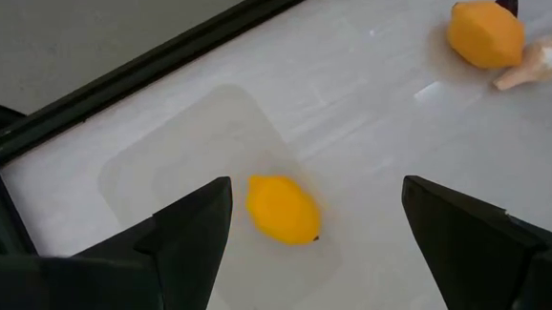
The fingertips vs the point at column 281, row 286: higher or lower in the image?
higher
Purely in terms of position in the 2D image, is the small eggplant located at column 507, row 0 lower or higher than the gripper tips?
higher
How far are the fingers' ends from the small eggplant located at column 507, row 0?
334 millimetres
